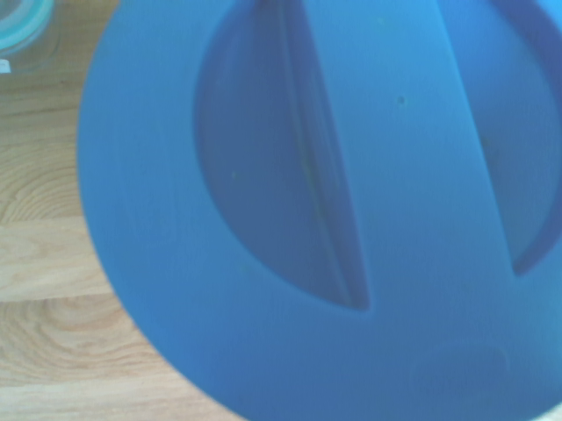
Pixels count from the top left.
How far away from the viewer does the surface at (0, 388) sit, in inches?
about 11.7 inches
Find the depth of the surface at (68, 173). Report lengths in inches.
about 12.5 inches
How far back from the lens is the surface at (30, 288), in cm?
about 30.6 centimeters
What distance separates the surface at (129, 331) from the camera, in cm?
about 30.4 centimeters
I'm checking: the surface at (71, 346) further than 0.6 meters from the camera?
no
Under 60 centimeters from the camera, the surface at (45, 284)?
yes
